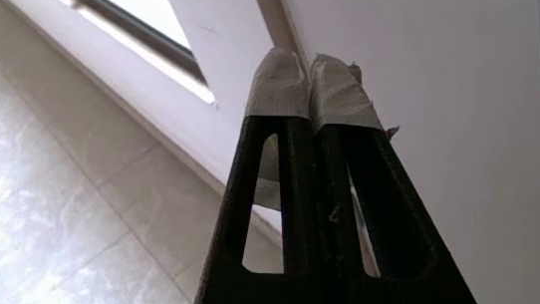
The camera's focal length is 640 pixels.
What's the distance to point <98, 272> from the camera position? No need to be exact. Tell me briefly.
Roughly 202 centimeters from the viewpoint.

In this picture, how far from the camera is point <149, 254>? No need to be exact. Tell me briefly.
It's about 200 centimeters away.

How far away from the viewer does point <416, 156> sit? No need to be exact. Tell me briefly.
Looks like 92 centimeters.

From where this photo was taken, how far away is point <407, 143>? No need to be exact. Tell me briefly.
It's roughly 92 centimeters from the lens.

What's the z-distance of point <62, 265> from the camera? No need to be exact. Tell me briefly.
The depth is 209 centimeters.

Checking: how far is point <128, 256> from my camera right now? No need to be exact. Tell me briefly.
Point <128, 256> sits about 202 centimeters away.

Work out how far point <43, 261> is from the camera's viewpoint. No need to be exact. Tell me briefly.
That's 212 centimeters.

For the log: distance between point <43, 261> and point <407, 143>? No need to be exact. Tell me briefly.
Around 157 centimeters.

